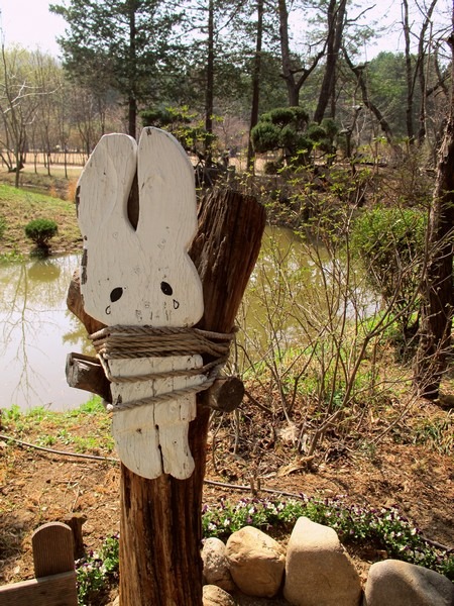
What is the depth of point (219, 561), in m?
2.258
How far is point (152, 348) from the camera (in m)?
1.314
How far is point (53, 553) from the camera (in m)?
1.400
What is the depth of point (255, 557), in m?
2.229
